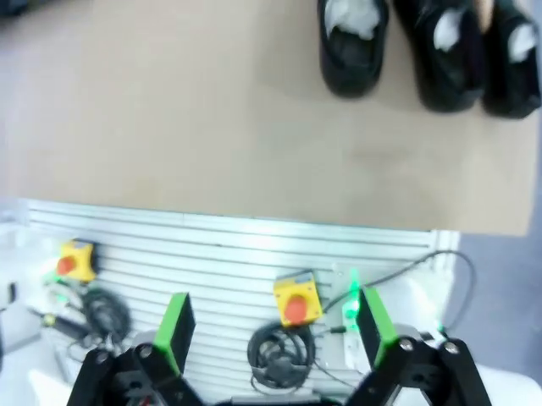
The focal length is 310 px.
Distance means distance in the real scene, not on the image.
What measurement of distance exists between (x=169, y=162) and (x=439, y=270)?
1.675 ft

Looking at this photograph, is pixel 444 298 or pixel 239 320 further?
pixel 239 320

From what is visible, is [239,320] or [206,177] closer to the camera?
[206,177]

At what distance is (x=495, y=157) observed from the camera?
13.97 inches

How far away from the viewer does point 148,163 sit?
0.42 metres

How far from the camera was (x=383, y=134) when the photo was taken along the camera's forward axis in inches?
14.68

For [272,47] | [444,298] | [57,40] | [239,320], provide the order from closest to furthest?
[272,47], [57,40], [444,298], [239,320]

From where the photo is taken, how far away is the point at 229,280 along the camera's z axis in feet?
1.92

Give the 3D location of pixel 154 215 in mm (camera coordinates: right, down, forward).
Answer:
(-229, 11, 576)

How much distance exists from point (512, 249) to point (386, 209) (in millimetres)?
1384

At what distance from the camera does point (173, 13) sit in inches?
14.67

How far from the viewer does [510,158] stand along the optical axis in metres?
0.35

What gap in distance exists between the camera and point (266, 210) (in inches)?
16.18

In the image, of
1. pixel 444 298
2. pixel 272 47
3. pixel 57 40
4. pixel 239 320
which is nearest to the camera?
pixel 272 47

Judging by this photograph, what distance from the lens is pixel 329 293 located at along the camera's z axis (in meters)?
0.56

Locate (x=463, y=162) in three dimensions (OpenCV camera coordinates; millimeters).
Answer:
(267, -65, 364)

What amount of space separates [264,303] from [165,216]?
0.843ft

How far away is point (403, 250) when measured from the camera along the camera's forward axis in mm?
526

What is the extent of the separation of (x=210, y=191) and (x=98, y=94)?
0.25 m

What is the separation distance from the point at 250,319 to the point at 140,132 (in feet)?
1.35

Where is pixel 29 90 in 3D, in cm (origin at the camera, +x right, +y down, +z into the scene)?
(-46.4, -22.8, 42.4)

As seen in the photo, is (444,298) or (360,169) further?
(444,298)

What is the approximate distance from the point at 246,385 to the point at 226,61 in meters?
0.66
